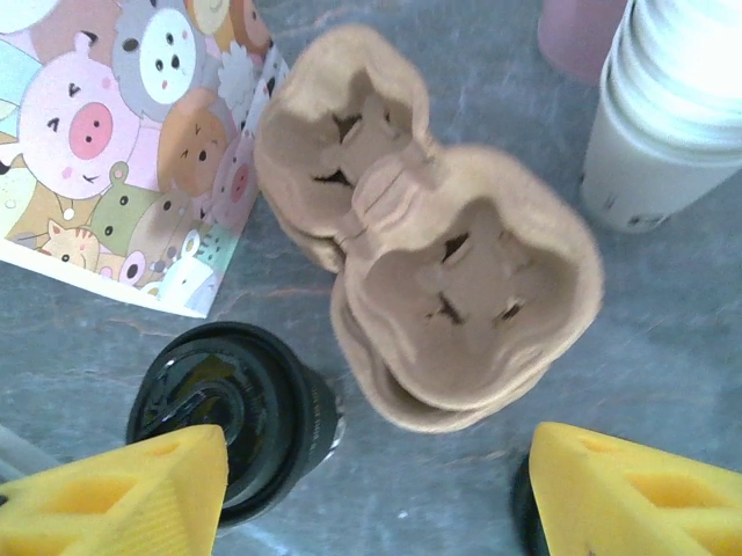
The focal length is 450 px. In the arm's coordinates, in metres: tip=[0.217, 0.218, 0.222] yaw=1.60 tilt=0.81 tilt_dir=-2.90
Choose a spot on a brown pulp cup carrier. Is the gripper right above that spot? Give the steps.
Brown pulp cup carrier: at (470, 280)
Spot straight below the gripper: (437, 436)
Error right in the picture ~ 0.019 m
Error up in the picture ~ 0.076 m
Picture right, in the arm's axes = (cos(yaw), sin(yaw)) = (cos(1.60), sin(1.60)) = (-0.029, 1.000)
Picture up, in the arm's axes = (-sin(yaw), cos(yaw)) = (-1.000, -0.029)
Move = error right * picture right + error up * picture up = 0.019 * (-0.029, 1.000) + 0.076 * (-1.000, -0.029) = (-0.077, 0.017) m
Target = tip + move = (0.217, 0.218) + (-0.077, 0.017) = (0.140, 0.235) m
Length of the move = sqrt((-0.077)**2 + 0.017**2) = 0.079 m
Lined up (within 0.02 m)? 0.079 >= 0.02, so no
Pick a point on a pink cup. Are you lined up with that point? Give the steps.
Pink cup: at (575, 28)
Spot straight below the gripper: (437, 436)
Error right in the picture ~ 0.103 m
Error up in the picture ~ 0.260 m
Picture right, in the arm's axes = (cos(yaw), sin(yaw)) = (cos(1.60), sin(1.60)) = (-0.029, 1.000)
Picture up, in the arm's axes = (-sin(yaw), cos(yaw)) = (-1.000, -0.029)
Move = error right * picture right + error up * picture up = 0.103 * (-0.029, 1.000) + 0.260 * (-1.000, -0.029) = (-0.263, 0.095) m
Target = tip + move = (0.217, 0.218) + (-0.263, 0.095) = (-0.046, 0.313) m
Length of the move = sqrt((-0.263)**2 + 0.095**2) = 0.280 m
Lined up (within 0.02 m)? 0.280 >= 0.02, so no
